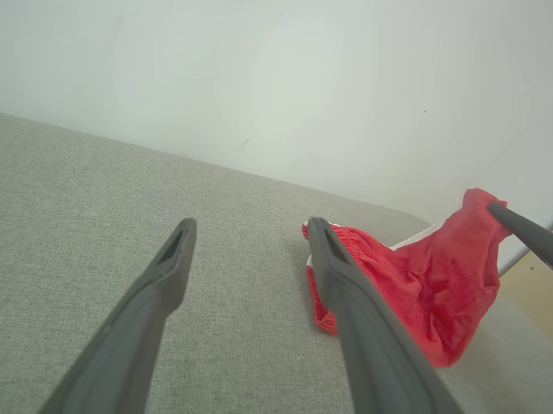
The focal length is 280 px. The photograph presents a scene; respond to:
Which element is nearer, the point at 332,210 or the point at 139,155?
the point at 139,155

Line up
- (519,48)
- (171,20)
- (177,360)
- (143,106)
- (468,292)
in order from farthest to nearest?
(519,48), (143,106), (171,20), (468,292), (177,360)

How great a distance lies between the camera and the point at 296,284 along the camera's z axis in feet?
0.902

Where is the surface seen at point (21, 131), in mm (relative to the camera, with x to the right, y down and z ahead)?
(-300, -90, 294)

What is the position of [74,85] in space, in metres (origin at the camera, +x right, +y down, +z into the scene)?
(-0.349, -0.213, 0.447)

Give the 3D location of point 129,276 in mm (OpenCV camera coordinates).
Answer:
(-113, 54, 201)

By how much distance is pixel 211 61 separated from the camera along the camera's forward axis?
1.615ft

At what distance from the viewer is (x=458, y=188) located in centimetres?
84.8

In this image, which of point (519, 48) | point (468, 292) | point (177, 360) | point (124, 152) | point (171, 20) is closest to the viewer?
point (177, 360)

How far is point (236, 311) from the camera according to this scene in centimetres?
22.1

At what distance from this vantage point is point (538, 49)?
664 millimetres

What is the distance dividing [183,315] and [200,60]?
0.451m

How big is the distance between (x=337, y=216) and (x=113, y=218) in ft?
1.055

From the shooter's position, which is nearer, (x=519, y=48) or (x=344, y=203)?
(x=344, y=203)

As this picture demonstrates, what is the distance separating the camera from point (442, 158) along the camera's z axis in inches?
30.19

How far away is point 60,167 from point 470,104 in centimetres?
83.3

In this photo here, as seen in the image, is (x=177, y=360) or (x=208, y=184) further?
(x=208, y=184)

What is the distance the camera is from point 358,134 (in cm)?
65.9

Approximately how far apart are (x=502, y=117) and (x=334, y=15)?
538 mm

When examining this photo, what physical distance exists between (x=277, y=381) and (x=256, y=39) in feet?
1.703

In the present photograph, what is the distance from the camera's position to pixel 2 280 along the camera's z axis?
0.158 m

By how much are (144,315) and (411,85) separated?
709 millimetres

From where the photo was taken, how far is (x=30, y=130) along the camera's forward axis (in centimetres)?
30.4
